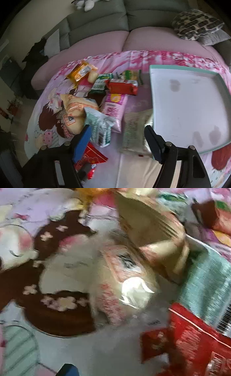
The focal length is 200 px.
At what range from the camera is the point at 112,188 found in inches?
10.48

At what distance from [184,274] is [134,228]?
55 mm

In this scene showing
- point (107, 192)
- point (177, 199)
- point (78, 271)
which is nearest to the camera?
point (78, 271)

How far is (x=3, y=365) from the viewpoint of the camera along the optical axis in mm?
146

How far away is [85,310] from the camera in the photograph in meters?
0.18

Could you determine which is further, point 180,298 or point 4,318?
point 4,318

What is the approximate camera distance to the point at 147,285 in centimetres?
15.4

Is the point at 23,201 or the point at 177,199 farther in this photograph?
the point at 23,201

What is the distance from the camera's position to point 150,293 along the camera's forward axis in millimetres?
155

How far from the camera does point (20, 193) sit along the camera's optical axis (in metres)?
0.30

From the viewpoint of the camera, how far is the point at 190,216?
22.7 cm

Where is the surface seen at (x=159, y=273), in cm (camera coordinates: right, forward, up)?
(3.7, 17.1, 0.7)

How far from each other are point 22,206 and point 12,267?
0.12 meters

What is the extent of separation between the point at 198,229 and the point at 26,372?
0.22 meters

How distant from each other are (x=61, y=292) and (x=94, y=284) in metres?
0.06

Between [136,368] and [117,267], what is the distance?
7.8cm

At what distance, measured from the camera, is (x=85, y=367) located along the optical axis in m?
0.15

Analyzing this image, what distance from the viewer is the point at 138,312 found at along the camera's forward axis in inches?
6.10

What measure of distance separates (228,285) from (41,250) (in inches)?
7.70

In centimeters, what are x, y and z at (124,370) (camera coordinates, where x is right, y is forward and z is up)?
(0.6, 14.4, -6.7)

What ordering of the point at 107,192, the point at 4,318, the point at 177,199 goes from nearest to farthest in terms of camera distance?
the point at 4,318, the point at 177,199, the point at 107,192

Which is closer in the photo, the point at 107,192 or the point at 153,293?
the point at 153,293

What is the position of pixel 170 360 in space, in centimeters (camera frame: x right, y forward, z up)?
(3.9, 13.4, -5.6)
